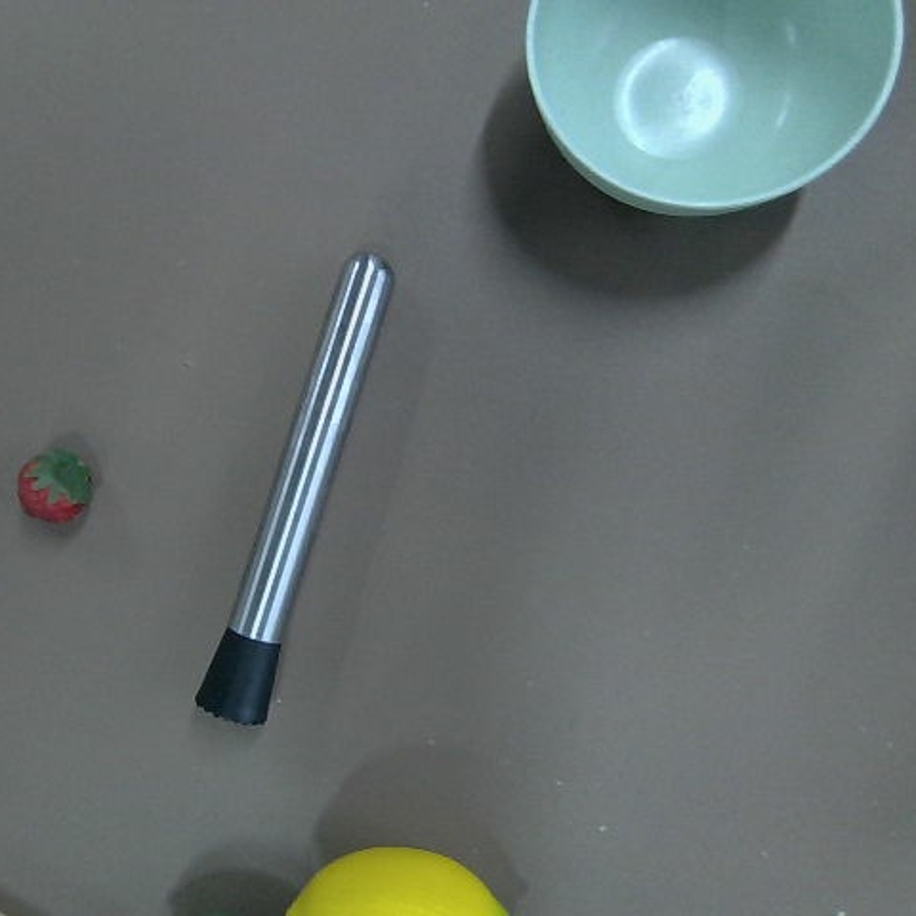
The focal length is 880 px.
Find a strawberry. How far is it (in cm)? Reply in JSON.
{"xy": [52, 481], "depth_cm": 38.2}
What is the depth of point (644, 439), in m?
0.373
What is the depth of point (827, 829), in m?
0.353
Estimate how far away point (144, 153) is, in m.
0.416
